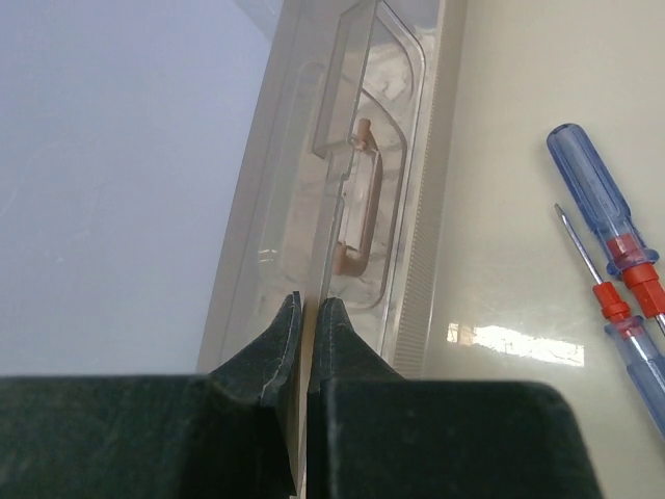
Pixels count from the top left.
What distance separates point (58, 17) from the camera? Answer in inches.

Point (58, 17) sits about 15.1 in away.

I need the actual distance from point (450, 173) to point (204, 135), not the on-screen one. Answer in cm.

I'd say 34.1 cm.

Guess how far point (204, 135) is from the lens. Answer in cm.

Maybe 53.3 cm.

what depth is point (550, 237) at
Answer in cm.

I'd estimate 29.1 cm.

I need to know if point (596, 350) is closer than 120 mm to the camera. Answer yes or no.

no

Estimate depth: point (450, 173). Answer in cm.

The camera is 34.2 cm from point (450, 173).

